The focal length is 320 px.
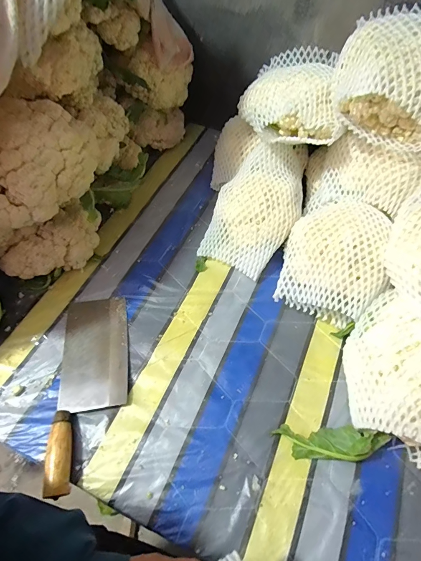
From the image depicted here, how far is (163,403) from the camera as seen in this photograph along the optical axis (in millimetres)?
477

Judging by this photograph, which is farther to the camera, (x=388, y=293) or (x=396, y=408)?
(x=388, y=293)

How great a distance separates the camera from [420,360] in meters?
0.401

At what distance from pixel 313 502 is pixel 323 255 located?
0.346 meters

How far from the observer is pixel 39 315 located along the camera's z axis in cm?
54.0

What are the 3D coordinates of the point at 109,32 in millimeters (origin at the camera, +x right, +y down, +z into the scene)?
(-168, -412, 540)

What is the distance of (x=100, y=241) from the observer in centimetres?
61.3

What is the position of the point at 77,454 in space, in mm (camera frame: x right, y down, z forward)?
(-180, 234, 438)

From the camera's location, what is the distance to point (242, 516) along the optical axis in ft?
1.349

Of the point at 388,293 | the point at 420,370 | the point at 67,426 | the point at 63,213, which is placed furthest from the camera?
the point at 63,213

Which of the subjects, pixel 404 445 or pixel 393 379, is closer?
pixel 393 379

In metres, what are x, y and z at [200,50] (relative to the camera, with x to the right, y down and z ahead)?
(-0.021, -0.481, 0.679)

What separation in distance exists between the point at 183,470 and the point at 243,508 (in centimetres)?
8.9

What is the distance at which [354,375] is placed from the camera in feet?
1.498

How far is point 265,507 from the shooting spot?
16.41 inches

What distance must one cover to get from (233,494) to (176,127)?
70.8 cm

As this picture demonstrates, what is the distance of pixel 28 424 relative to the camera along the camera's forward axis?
45.2cm

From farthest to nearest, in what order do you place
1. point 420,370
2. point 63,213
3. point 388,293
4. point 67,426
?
point 63,213 > point 388,293 > point 67,426 > point 420,370

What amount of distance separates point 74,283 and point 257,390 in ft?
1.189

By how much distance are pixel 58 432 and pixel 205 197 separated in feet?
1.657

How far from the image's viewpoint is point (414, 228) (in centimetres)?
44.7

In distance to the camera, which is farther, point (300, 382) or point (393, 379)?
point (300, 382)

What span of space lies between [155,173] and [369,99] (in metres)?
0.438
